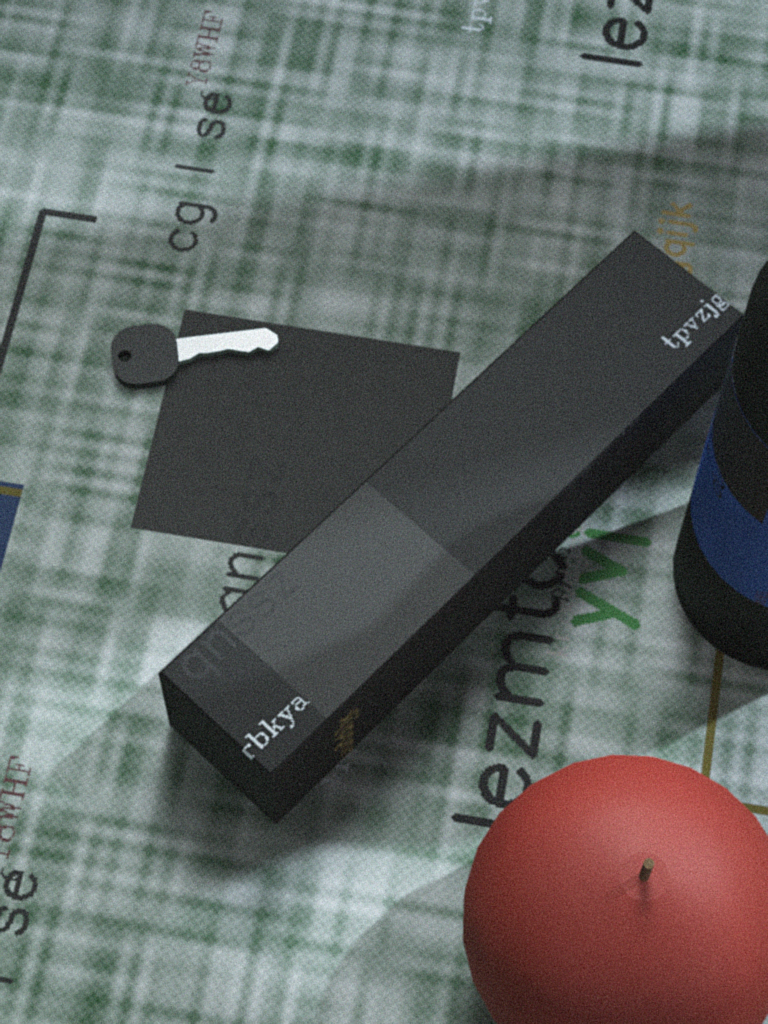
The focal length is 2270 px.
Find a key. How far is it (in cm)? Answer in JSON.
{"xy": [170, 352], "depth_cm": 67.1}
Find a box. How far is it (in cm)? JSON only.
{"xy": [449, 526], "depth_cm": 60.6}
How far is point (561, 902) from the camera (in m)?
0.529
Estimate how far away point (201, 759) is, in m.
0.619
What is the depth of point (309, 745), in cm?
58.4
